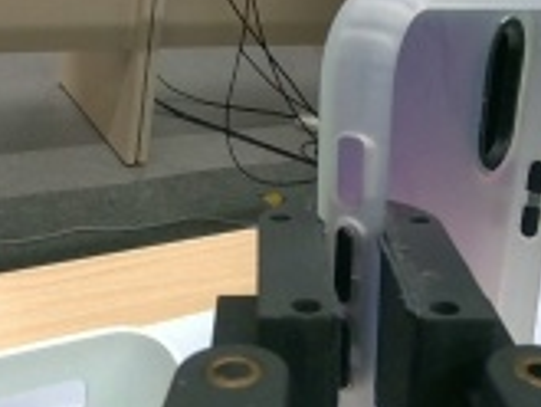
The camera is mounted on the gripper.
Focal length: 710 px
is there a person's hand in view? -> No, there's no hand in view.
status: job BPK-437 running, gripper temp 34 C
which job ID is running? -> BPK-437
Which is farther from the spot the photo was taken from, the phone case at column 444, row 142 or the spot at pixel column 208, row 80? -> The spot at pixel column 208, row 80 is the more distant one.
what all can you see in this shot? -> A translucent phone case between black gripper jaws, a light wood tabletop, a pale rounded item at lower left, a tan panel, and dark cables over a grey floor.
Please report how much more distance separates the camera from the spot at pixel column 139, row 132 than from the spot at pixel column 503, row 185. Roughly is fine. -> Approximately 1.6 m.
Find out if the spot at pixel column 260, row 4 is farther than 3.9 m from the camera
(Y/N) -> N
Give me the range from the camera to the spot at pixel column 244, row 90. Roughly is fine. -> Roughly 2.2 m.
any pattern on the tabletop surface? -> Yes, it has a light wood grain.
